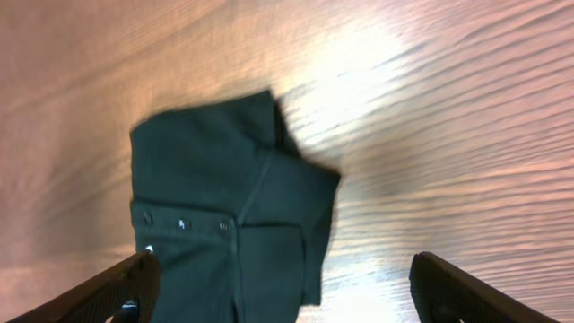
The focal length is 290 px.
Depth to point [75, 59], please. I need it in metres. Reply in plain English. Point [75, 59] is at a depth of 0.344 m.
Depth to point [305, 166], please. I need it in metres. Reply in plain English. Point [305, 166] is at a depth of 0.252 m.
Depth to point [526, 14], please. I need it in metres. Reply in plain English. Point [526, 14] is at a depth of 0.220 m.
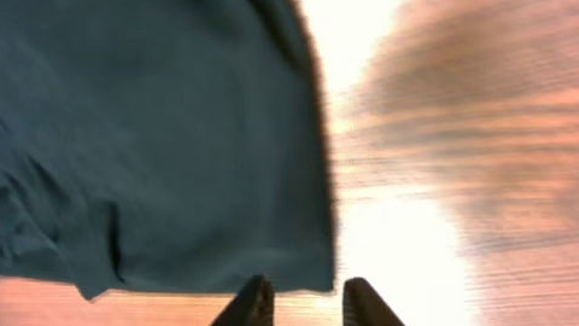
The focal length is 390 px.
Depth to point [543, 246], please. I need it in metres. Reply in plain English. Point [543, 246] is at a depth of 0.186 m.
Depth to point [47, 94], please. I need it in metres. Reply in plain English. Point [47, 94] is at a depth of 0.228 m.
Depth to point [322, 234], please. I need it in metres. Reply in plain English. Point [322, 234] is at a depth of 0.213 m.
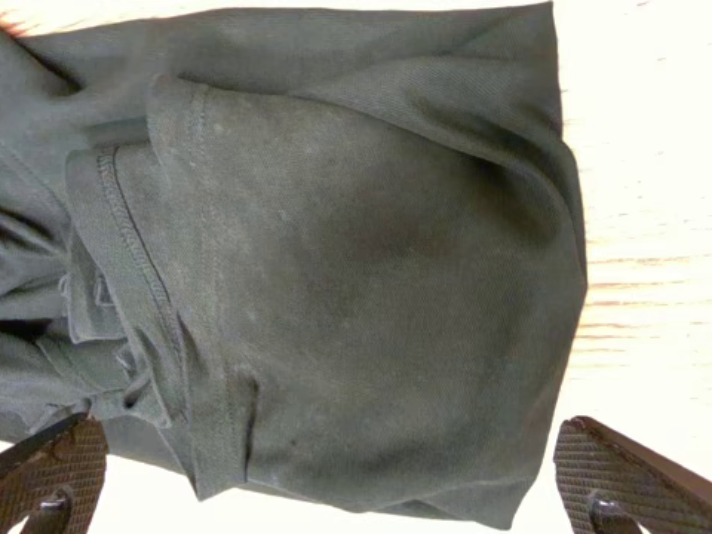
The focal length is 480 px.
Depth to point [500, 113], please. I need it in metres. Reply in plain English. Point [500, 113] is at a depth of 0.172 m.
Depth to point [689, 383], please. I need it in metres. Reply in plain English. Point [689, 383] is at a depth of 0.198 m.
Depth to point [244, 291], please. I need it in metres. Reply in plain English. Point [244, 291] is at a depth of 0.183 m.
